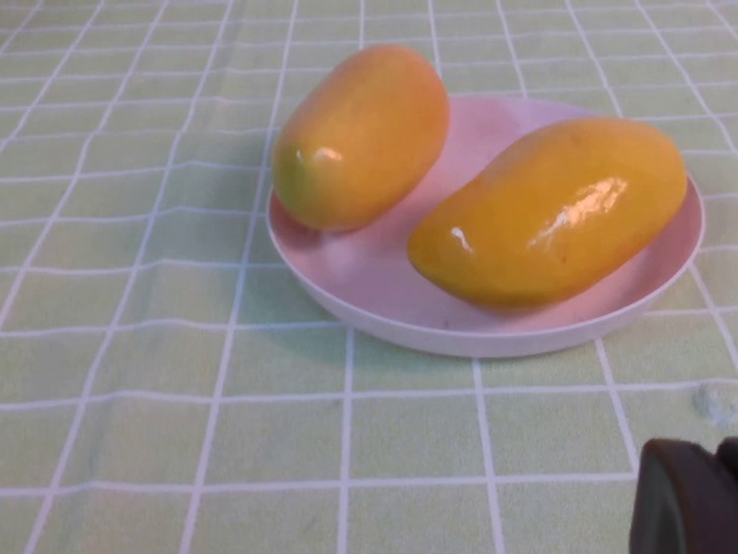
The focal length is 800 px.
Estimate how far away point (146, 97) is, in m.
0.479
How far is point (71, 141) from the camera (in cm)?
44.4
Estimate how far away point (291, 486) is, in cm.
26.2
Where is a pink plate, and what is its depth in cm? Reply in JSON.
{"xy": [360, 275], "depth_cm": 34.1}
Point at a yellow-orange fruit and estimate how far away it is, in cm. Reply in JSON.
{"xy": [365, 136], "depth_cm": 31.3}
